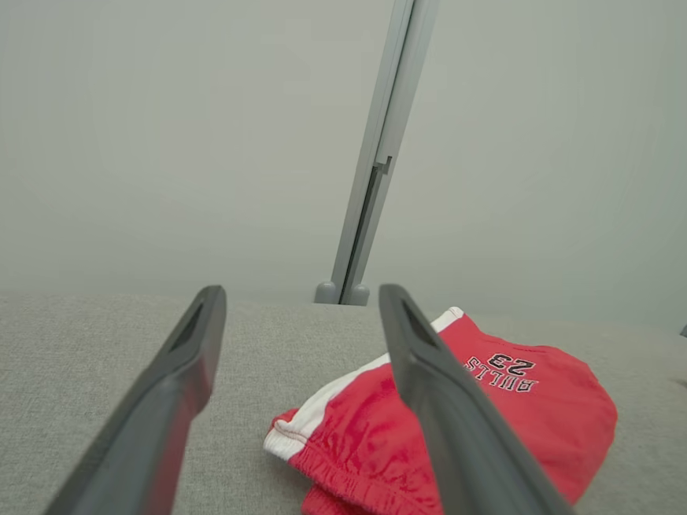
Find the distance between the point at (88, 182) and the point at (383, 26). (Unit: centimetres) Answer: About 55.1 cm.
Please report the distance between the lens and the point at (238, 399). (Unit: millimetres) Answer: 278 mm.
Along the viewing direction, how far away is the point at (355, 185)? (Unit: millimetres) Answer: It's 735 mm away.
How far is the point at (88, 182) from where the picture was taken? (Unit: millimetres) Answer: It's 615 mm away.
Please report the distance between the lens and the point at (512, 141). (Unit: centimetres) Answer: About 77.1 cm from the camera.
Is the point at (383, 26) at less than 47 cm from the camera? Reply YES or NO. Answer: NO
